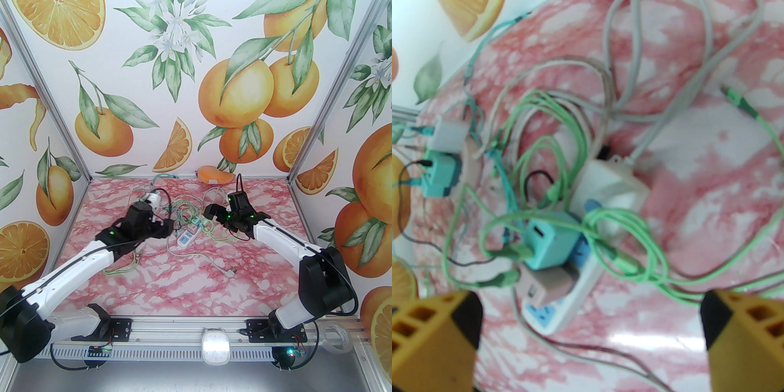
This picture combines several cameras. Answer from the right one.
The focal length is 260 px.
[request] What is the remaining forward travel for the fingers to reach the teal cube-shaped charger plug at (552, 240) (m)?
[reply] Around 0.080 m.
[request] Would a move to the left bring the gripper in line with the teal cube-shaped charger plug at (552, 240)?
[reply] Yep.
